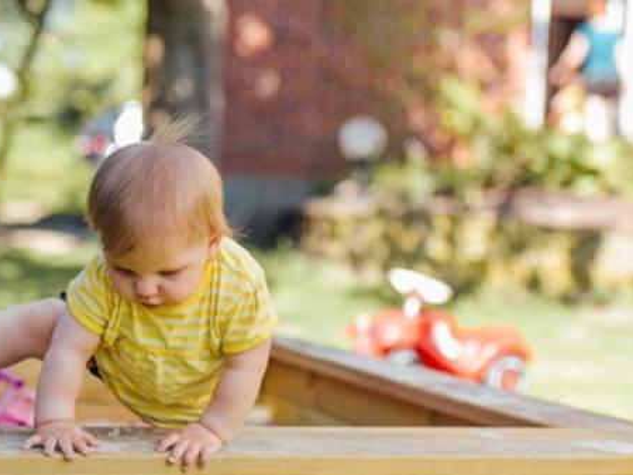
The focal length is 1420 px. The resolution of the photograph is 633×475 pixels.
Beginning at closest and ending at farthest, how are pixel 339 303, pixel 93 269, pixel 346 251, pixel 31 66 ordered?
pixel 93 269
pixel 339 303
pixel 346 251
pixel 31 66

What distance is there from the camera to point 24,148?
26061 mm

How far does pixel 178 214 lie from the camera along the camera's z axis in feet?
7.09

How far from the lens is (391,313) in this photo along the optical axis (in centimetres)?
538

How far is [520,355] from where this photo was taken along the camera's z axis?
496cm

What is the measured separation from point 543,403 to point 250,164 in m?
9.10

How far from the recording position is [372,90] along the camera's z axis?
12.1 metres

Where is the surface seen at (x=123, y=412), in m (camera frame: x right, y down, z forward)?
(-0.55, 0.50, 4.02)

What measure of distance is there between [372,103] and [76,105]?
9485mm

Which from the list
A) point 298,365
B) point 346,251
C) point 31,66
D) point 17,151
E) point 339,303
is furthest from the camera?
point 17,151

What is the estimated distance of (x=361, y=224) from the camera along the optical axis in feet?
34.5

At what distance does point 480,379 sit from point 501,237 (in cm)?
498

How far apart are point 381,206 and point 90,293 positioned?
26.9 feet

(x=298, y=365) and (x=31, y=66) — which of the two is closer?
(x=298, y=365)

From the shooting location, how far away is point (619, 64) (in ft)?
39.4

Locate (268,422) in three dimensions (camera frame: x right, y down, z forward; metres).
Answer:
(-0.14, 0.55, 4.19)

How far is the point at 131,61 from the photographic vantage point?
31.8m

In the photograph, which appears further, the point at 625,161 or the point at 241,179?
the point at 241,179

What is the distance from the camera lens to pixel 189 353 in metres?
2.39

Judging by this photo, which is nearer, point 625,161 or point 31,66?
point 625,161

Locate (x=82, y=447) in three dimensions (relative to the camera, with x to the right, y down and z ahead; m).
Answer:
(-0.35, 0.31, 2.11)

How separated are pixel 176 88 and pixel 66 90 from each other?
565 inches

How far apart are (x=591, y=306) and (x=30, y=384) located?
5.77m
